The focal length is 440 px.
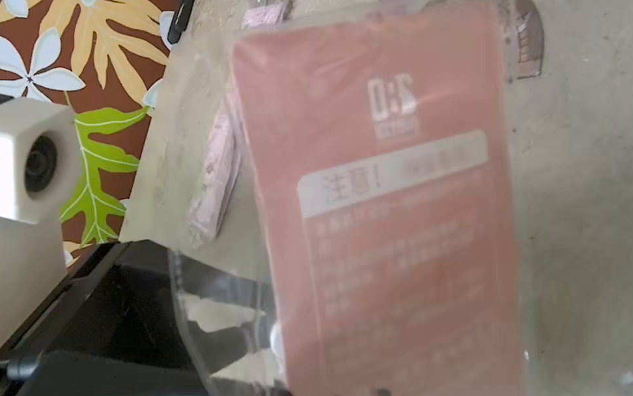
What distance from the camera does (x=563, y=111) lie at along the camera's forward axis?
0.191 meters

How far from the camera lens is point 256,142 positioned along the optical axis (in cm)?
9.0

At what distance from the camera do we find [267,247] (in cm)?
9.4

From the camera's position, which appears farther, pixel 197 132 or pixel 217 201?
pixel 197 132

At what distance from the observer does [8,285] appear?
13.9cm

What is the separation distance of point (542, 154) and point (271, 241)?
0.475 feet

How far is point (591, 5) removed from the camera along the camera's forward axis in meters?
0.192

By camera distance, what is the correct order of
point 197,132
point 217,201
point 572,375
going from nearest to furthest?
point 572,375 → point 217,201 → point 197,132

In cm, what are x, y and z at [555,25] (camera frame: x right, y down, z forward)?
(10.2, -7.0, 20.1)

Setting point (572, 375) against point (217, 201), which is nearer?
point (572, 375)

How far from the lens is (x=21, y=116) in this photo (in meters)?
0.126

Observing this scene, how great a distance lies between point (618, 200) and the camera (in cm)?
17.1

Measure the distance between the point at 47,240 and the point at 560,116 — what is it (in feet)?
0.678

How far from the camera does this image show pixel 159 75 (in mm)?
720

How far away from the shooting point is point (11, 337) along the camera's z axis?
5.69 inches

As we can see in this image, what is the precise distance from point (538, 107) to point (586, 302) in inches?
2.97

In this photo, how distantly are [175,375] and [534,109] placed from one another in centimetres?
17.4

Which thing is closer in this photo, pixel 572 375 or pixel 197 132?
pixel 572 375

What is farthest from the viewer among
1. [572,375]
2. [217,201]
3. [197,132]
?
[197,132]

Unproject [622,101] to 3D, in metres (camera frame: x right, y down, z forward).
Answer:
(0.111, -0.034, 0.176)

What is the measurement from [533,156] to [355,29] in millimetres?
131

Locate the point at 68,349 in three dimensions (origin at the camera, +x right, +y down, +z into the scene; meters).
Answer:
(-0.085, 0.048, 0.143)

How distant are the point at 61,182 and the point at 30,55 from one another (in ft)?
1.966
